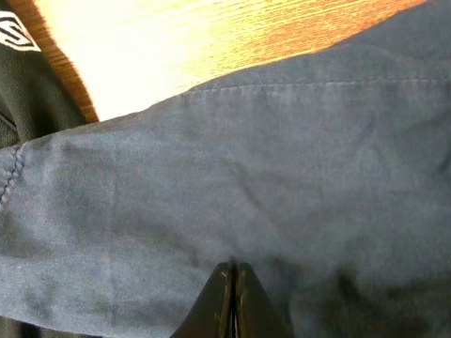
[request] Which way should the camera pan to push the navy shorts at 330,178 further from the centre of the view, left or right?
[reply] left
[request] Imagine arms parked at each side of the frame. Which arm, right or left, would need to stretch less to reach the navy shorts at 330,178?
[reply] right
